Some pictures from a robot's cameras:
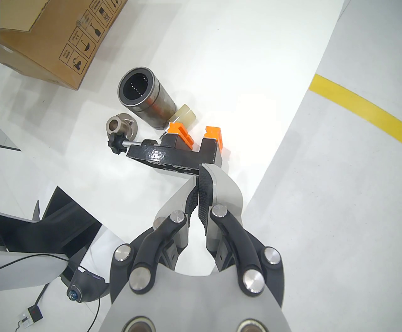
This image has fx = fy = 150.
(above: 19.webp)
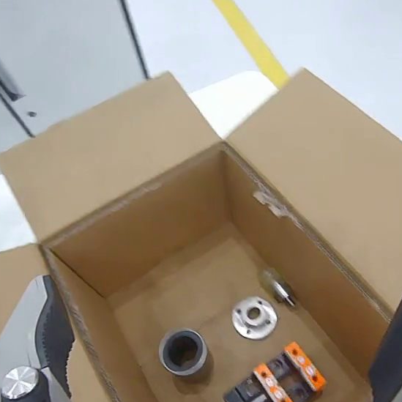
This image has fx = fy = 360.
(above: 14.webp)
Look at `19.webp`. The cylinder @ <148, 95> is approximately 0.047 m in width.
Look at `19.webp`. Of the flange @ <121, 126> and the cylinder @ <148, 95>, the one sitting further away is the flange.
